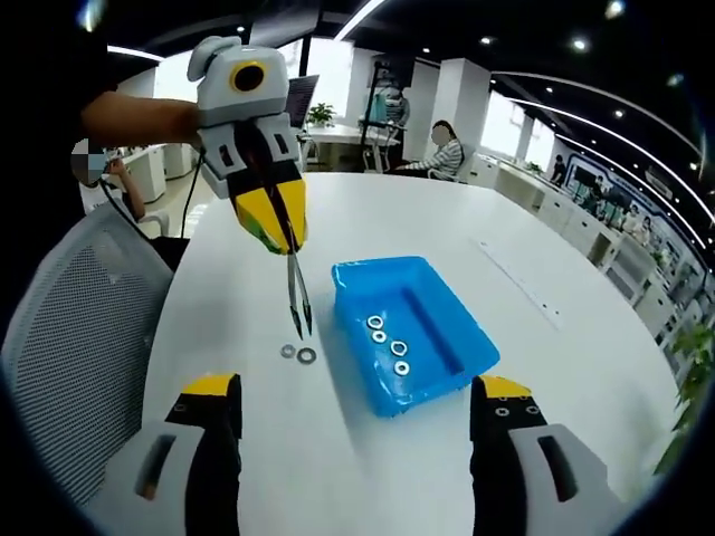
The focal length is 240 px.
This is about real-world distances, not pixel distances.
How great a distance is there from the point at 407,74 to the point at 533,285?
69.91 inches

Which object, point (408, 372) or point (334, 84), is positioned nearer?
point (408, 372)

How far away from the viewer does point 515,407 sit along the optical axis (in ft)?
0.236

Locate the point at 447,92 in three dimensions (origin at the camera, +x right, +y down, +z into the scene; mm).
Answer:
(1541, -3159, 3012)

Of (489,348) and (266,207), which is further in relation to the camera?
(489,348)

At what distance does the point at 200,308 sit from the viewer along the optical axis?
0.243 metres

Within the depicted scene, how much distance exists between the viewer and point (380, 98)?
1.491 meters

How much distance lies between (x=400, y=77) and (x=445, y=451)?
6.760 ft

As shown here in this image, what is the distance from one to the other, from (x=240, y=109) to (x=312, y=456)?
0.282m

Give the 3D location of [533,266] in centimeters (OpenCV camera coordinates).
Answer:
(40.8, -1.5, 44.4)

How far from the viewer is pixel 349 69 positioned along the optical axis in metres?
2.956

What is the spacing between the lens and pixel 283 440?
0.498 ft

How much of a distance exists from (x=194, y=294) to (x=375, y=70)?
6.652 ft

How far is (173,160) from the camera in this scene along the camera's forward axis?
257.0 cm

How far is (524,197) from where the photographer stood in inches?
99.72

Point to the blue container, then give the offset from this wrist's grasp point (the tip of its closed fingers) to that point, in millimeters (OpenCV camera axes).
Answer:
(448, 324), offset (97, -4, 123)

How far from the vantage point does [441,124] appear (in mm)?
1757

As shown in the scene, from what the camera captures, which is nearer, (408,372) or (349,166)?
(408,372)
